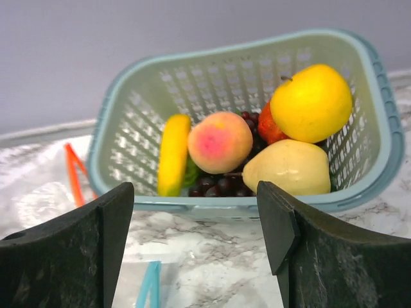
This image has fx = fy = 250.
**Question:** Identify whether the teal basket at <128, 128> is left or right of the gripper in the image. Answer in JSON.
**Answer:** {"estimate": "left"}

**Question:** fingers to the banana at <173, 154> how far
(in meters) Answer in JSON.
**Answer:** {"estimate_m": 0.179}

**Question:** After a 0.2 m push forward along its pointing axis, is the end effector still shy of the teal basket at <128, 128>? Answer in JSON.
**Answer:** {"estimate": false}

